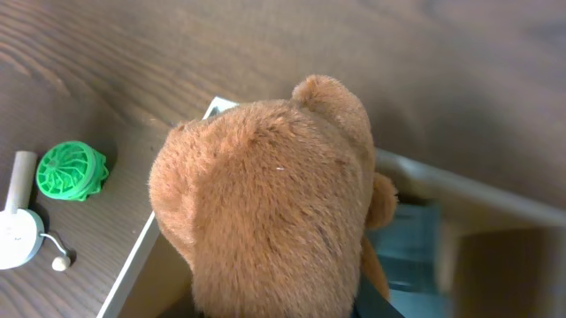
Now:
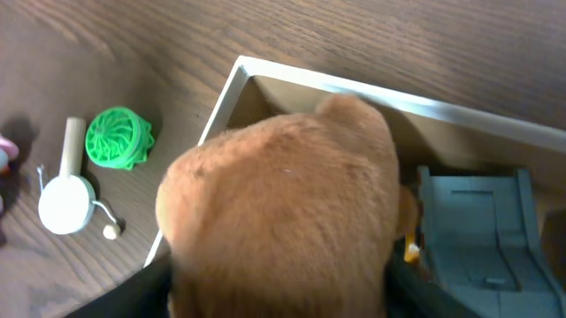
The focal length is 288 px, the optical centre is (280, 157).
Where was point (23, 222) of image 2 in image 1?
out of view
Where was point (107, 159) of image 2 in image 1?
[59, 191]
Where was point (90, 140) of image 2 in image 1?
[42, 173]
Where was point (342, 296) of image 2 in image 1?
moved
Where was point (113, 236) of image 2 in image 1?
[62, 268]
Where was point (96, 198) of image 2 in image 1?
[45, 230]
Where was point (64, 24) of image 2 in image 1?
[15, 58]
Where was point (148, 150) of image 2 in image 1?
[102, 182]
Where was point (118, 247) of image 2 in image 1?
[66, 279]
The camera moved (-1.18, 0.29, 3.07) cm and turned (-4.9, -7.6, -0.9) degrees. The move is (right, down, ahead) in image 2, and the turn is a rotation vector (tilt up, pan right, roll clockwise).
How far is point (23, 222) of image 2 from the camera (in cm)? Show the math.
Same point in image 1: out of view, so can't triangulate
Depth ≈ 26.3 cm
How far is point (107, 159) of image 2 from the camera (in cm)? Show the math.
Same point in image 1: (59, 191)
Lens distortion: small
With the camera's turn undone = (59, 191) rotated by (4.9, 7.6, 0.9) degrees = (115, 161)
Disparity in x = 115 - 107 = 8 px, too small to triangulate
Depth ≈ 22.8 cm
